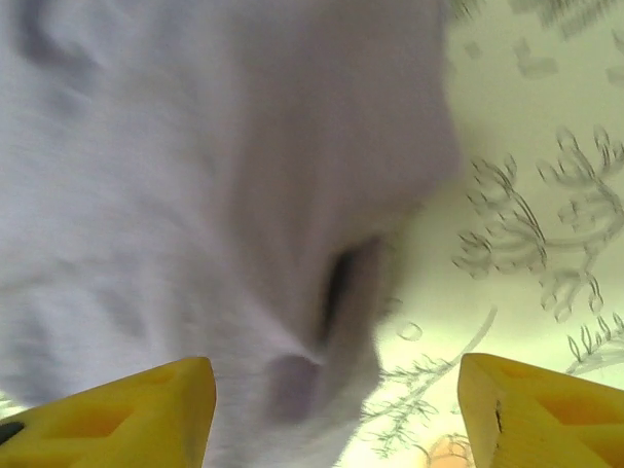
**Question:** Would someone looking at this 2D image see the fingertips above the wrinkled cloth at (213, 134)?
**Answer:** no

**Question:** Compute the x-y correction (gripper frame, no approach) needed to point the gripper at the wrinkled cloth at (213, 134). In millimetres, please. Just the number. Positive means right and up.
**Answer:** -30, 50

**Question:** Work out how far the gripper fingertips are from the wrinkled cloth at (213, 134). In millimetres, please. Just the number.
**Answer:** 64

